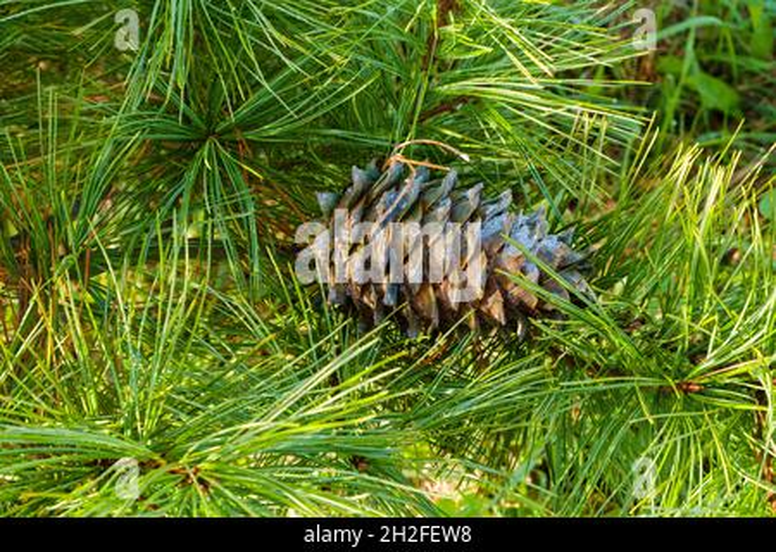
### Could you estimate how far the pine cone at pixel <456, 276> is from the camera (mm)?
Roughly 878 millimetres.

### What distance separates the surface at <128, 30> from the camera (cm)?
Roughly 95.4 centimetres.

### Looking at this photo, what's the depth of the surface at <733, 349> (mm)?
Roughly 875 millimetres.

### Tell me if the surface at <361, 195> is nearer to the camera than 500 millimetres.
No.

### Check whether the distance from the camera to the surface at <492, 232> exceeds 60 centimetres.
Yes.

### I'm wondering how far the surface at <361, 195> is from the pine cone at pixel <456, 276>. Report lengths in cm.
Roughly 6.8 centimetres.

